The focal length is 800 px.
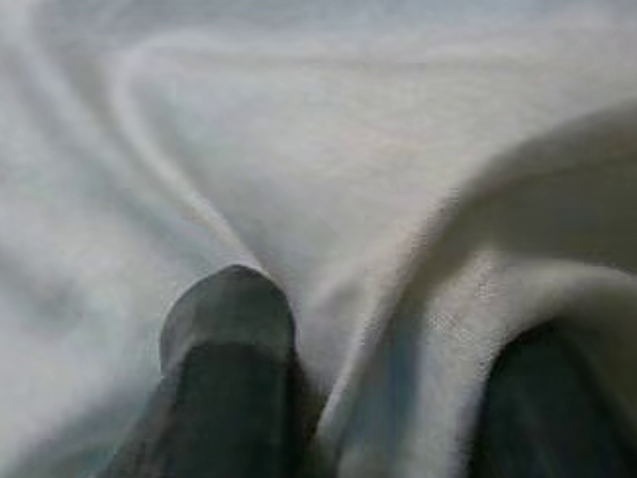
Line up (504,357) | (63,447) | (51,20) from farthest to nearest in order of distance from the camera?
(51,20), (63,447), (504,357)

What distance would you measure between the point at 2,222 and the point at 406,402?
80 mm

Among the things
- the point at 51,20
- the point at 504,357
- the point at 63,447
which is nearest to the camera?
the point at 504,357

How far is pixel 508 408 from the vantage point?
0.067 meters

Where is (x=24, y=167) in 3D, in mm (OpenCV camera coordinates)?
(-47, -11, 128)

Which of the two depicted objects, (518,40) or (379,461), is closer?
(379,461)

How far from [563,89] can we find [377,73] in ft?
0.078

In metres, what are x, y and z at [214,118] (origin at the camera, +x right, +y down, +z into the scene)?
(-0.015, -0.017, 0.112)

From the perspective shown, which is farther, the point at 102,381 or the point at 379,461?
the point at 102,381

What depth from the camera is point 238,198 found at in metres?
0.101

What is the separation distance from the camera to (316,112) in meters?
0.103

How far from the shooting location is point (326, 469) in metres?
0.073

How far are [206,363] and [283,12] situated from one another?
6.9 centimetres

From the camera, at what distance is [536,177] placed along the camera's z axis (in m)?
0.084

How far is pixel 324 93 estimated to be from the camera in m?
0.105

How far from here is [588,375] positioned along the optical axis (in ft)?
0.218

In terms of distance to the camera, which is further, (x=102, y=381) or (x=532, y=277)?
(x=102, y=381)

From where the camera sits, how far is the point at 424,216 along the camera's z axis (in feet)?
0.262

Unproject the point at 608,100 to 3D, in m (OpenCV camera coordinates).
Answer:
(0.033, -0.016, 0.093)

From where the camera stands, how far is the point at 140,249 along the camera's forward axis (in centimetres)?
10.9

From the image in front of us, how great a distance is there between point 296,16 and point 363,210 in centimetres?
4.7
